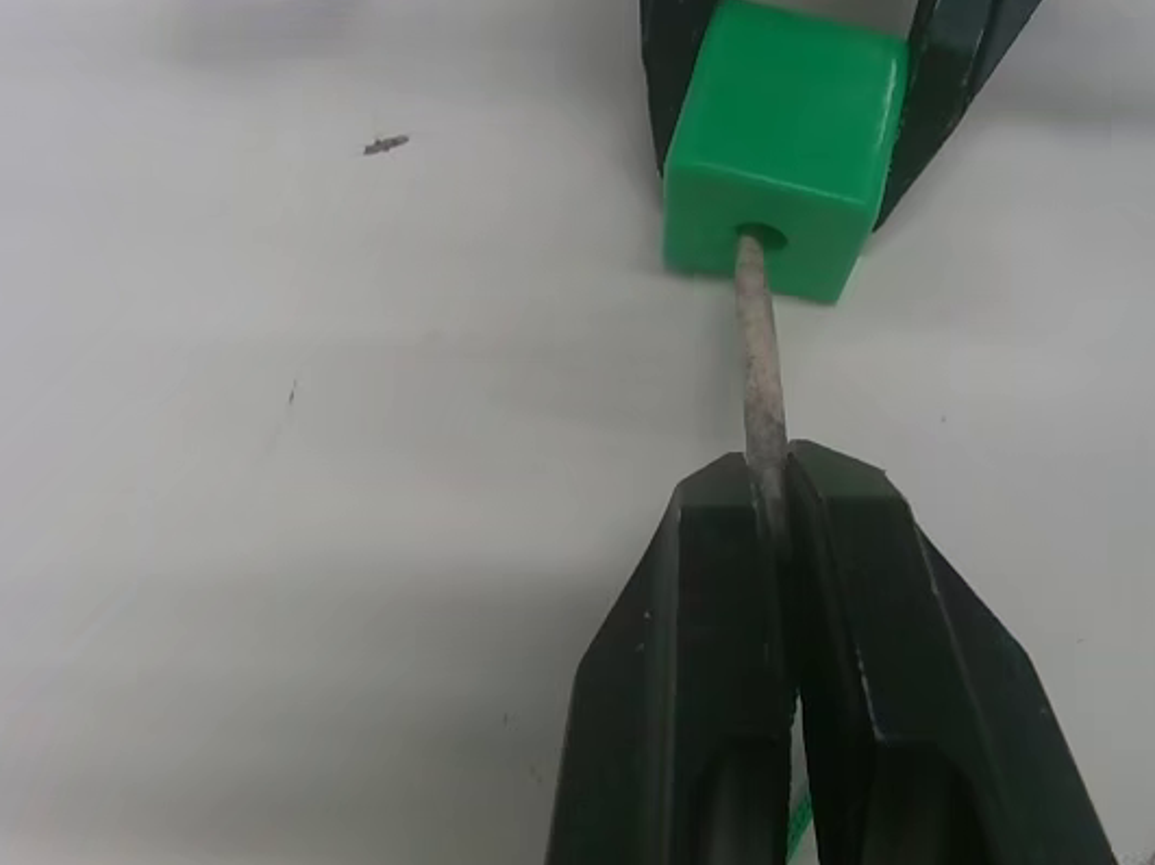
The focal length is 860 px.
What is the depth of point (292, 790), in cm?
10.1
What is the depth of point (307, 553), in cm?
11.2
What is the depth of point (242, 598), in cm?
11.0
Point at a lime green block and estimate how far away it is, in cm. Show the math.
Location: (792, 105)
Opposite edges: (761, 233), (812, 17)
Apparent span = sqrt((812 - 761)^2 + (233 - 17)^2) = 222 px
True span: about 3.0 cm
Distance = focal length * true span / apparent span = 860 * 3.0 / 222 = 11.6 cm
